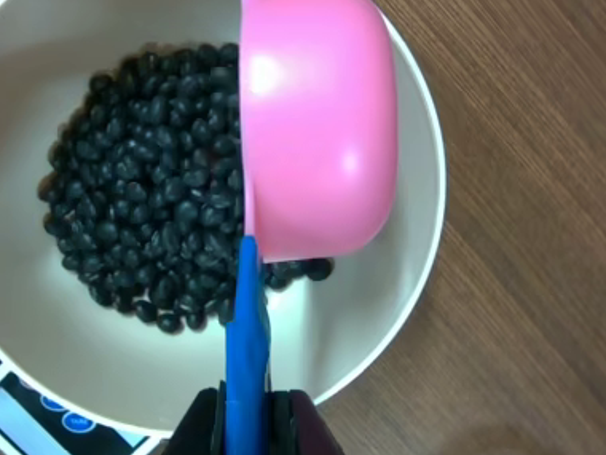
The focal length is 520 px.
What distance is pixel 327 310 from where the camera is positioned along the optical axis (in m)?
0.22

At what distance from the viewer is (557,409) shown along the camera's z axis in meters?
0.31

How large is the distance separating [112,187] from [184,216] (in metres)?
0.03

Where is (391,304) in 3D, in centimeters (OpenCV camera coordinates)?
(3.1, 2.7, 18.8)

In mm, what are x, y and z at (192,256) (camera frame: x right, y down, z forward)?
(-46, 12, 211)

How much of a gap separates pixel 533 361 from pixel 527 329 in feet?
0.06

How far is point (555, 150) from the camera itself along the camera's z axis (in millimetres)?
308

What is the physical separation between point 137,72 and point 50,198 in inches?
2.51

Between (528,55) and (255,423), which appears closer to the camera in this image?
(255,423)

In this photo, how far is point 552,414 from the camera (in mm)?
308

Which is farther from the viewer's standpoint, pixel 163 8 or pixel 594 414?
pixel 594 414

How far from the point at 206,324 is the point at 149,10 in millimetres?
132

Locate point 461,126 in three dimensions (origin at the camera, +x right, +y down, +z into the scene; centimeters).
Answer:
(8.7, -5.6, 29.6)

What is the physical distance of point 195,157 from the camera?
0.20m

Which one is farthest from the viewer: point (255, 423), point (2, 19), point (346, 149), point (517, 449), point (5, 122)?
point (517, 449)

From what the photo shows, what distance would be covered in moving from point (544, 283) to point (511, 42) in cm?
13.8

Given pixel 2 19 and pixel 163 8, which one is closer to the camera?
pixel 2 19

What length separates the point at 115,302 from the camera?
0.693ft

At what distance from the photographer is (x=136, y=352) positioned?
0.20 metres

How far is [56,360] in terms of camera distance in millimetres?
170

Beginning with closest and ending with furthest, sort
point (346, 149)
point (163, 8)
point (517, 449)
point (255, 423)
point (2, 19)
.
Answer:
point (255, 423), point (346, 149), point (2, 19), point (163, 8), point (517, 449)

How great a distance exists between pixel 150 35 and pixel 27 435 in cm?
19.0

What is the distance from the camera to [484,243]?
0.30 m
